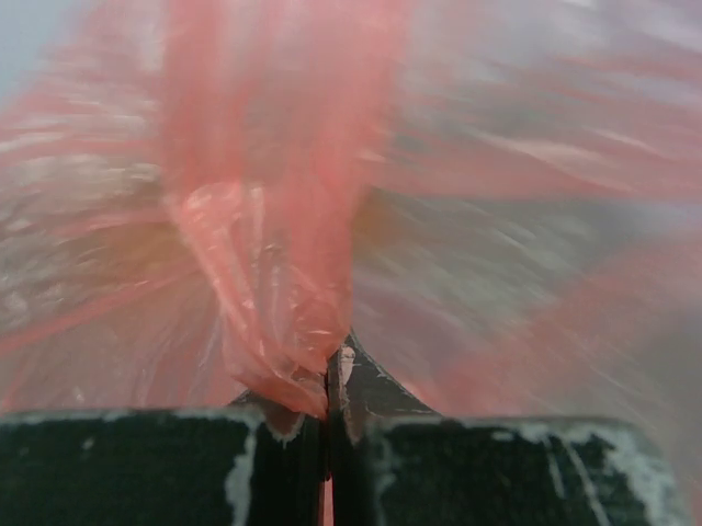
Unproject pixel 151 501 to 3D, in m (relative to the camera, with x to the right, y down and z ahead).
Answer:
(-0.013, 0.015, 0.029)

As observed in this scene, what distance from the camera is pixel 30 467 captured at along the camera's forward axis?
0.100 feet

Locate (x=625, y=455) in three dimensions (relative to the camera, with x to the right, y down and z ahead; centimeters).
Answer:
(1.8, 1.3, 3.2)

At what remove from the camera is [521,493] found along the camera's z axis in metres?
0.030

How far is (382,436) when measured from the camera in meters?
0.035

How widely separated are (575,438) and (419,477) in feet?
0.037

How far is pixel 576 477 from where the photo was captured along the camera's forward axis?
3.1 centimetres

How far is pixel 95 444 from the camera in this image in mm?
32

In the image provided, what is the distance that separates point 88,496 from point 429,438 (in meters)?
0.023

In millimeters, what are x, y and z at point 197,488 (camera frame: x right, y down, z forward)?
(-10, 14, 30)

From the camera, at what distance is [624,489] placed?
0.030 metres

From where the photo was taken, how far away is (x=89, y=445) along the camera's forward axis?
3.2cm

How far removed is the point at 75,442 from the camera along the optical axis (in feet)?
0.106

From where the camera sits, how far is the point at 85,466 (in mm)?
31
